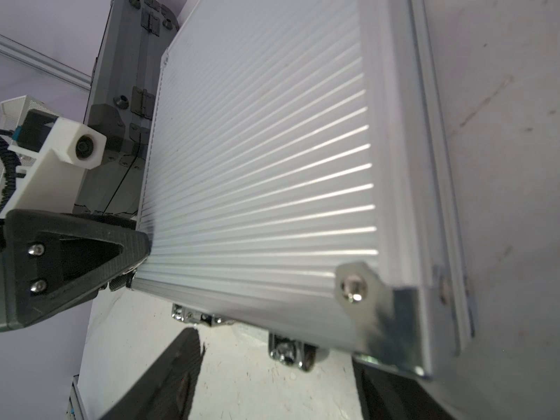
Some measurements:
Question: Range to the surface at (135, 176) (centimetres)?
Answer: 32.1cm

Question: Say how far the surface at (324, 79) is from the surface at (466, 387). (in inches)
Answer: 4.4in

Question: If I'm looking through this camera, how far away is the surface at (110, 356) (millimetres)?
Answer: 389mm

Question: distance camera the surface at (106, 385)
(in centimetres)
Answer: 37.9cm

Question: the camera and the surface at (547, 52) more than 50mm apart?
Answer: yes

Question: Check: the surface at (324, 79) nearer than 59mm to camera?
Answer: no

